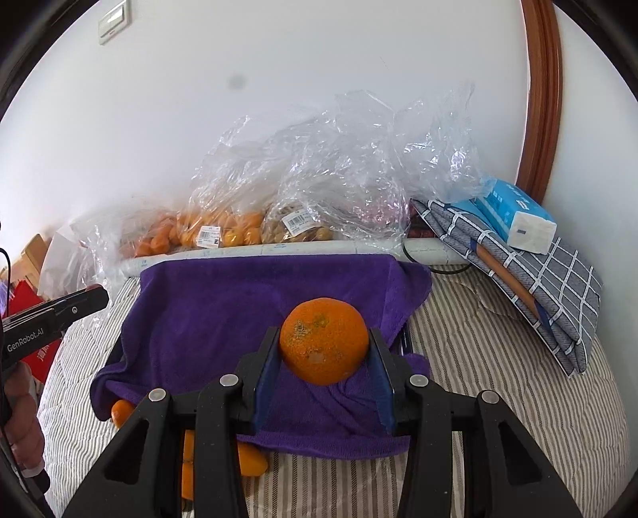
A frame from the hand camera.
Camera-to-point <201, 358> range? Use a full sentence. The distance between the lens and point <201, 358> is 22.9 centimetres.
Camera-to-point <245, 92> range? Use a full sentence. The distance between the lens and point <245, 92> is 30.3 centimetres.
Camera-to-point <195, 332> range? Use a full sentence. The distance between the lens and point <195, 332> is 25.6 centimetres.
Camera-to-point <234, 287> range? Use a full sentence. The distance between the lens and point <234, 287> is 30.2 centimetres.
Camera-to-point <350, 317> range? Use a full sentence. The distance between the lens and point <350, 317> is 10.7 centimetres.
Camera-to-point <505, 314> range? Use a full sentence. The distance between the lens and point <505, 314> is 23.5 centimetres.
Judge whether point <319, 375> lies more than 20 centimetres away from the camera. No
